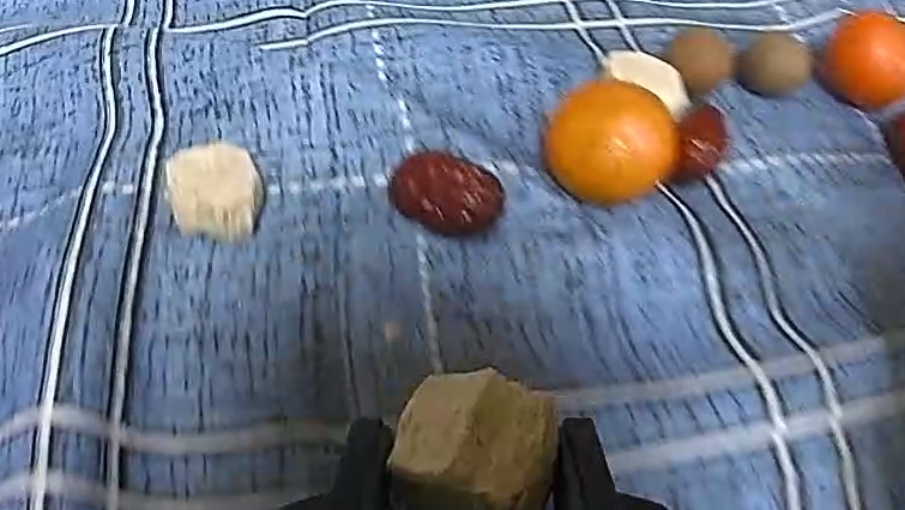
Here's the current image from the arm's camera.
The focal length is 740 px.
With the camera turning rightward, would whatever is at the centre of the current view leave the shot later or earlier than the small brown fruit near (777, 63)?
earlier
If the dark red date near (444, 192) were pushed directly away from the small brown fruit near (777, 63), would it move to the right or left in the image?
left
